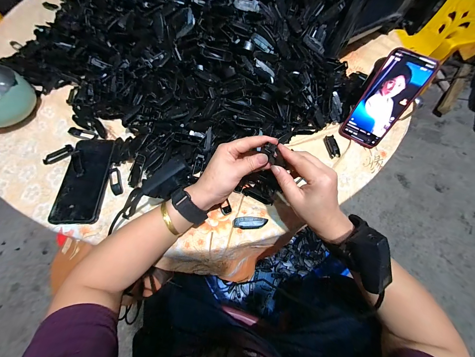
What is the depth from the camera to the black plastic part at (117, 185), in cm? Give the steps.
Opposite edges: (113, 167), (118, 195)
Physical size across the line of sight ≈ 5.1 cm
Size in the image = √((118 - 113)² + (195 - 167)²) = 28 px
Focal length ≈ 200 px
Depth = focal length · physical size / size in the image = 200 · 5.1 / 28 = 36.4 cm
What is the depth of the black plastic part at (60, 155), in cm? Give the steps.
Opposite edges: (43, 163), (74, 147)
Physical size across the line of sight ≈ 6.6 cm
Size in the image = √((74 - 43)² + (163 - 147)²) = 35 px
Depth = focal length · physical size / size in the image = 200 · 6.6 / 35 = 37.7 cm
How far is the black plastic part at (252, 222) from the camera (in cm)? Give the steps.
Opposite edges: (233, 222), (267, 222)
Physical size across the line of sight ≈ 5.7 cm
Size in the image = 267 - 233 = 34 px
Depth = focal length · physical size / size in the image = 200 · 5.7 / 34 = 33.5 cm
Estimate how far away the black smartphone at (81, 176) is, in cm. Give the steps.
Opposite edges: (101, 139), (69, 223)
Physical size across the line of sight ≈ 16.3 cm
Size in the image = √((101 - 69)² + (223 - 139)²) = 90 px
Depth = focal length · physical size / size in the image = 200 · 16.3 / 90 = 36.2 cm
